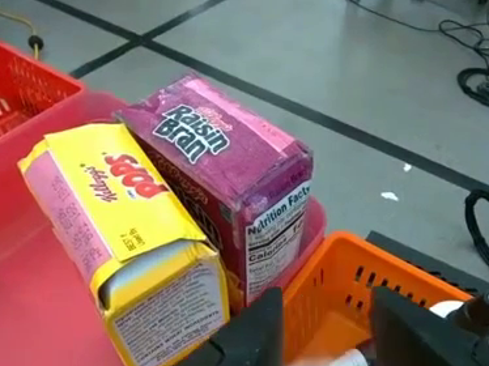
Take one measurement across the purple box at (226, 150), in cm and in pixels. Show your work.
Real size ~ 9.3 cm
Endpoints: (179, 79), (298, 259)
Size in pixels = sqrt((298 - 179)**2 + (259 - 79)**2) = 216 px
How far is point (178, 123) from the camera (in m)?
0.156
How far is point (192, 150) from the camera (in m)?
0.149
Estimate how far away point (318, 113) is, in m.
1.760
